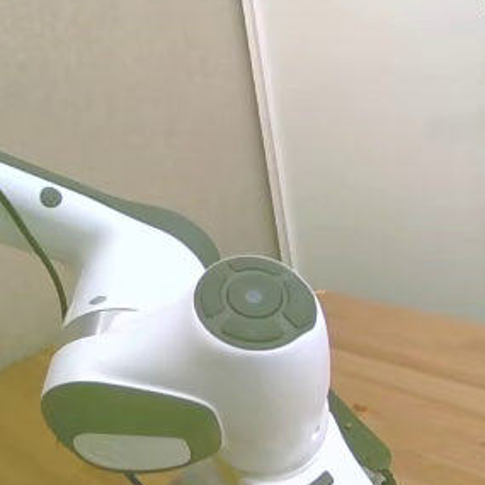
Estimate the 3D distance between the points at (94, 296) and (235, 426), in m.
0.122
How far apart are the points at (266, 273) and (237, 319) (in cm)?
3.8
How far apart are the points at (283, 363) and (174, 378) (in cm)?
6.5
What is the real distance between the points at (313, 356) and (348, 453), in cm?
11.8
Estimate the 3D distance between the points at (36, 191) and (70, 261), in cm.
6.6
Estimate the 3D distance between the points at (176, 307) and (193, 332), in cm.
2.3
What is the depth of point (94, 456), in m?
0.407
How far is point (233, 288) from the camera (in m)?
0.384
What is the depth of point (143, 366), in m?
0.383
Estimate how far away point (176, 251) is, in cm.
46.4
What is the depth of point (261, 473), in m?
0.443
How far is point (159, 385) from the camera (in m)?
0.384
